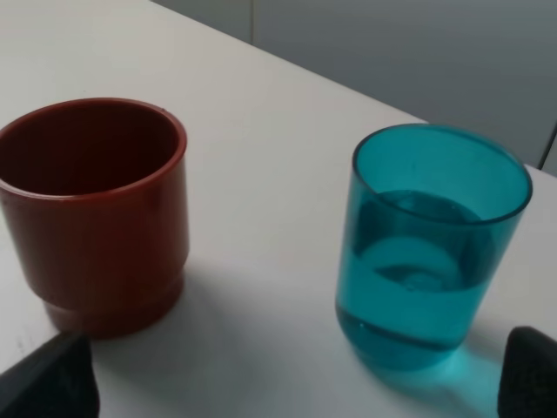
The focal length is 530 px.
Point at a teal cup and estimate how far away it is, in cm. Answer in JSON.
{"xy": [432, 245], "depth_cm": 20.3}
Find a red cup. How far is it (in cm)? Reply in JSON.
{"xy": [94, 213], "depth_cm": 19.8}
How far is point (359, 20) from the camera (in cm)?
60.8
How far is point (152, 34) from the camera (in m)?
0.56
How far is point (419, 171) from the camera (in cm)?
25.5
